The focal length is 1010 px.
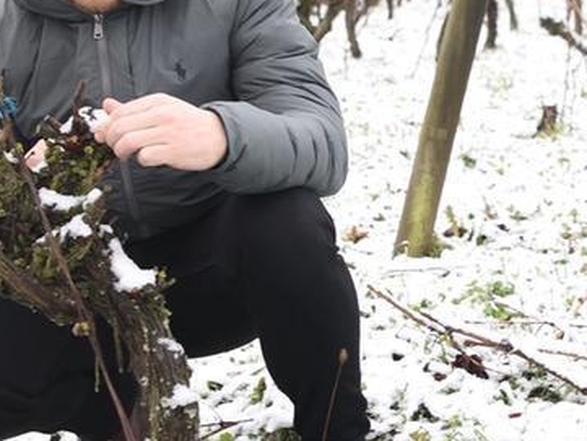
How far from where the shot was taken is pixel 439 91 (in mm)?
3254

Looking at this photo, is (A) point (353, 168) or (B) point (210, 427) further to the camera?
(A) point (353, 168)

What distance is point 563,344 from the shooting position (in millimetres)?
2609

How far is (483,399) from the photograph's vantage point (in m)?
2.37

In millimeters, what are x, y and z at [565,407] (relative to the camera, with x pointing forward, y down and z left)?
(2154, 416, -594)

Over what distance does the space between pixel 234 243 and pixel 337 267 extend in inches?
7.1

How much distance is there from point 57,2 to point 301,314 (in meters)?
0.68

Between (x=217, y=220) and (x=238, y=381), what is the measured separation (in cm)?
93

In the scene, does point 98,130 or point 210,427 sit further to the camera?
point 210,427

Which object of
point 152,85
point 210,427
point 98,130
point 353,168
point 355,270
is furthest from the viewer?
point 353,168

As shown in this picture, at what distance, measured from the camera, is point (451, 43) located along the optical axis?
322 cm

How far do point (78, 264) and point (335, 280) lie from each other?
0.44 metres

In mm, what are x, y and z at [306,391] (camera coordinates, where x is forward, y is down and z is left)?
(1907, 317, -29)

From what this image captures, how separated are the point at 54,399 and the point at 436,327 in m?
1.02

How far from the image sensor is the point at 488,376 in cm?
247

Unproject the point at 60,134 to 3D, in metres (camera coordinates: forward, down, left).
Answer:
(1.60, -0.12, 0.32)

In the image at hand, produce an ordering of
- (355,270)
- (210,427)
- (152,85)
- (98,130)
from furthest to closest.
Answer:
(355,270)
(210,427)
(152,85)
(98,130)

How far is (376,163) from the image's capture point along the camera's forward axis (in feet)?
18.6

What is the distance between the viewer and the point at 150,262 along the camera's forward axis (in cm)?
202

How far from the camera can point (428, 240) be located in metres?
3.53

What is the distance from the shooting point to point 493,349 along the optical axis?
2584 mm

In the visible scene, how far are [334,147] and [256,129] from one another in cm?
21

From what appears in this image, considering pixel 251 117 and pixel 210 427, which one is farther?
pixel 210 427
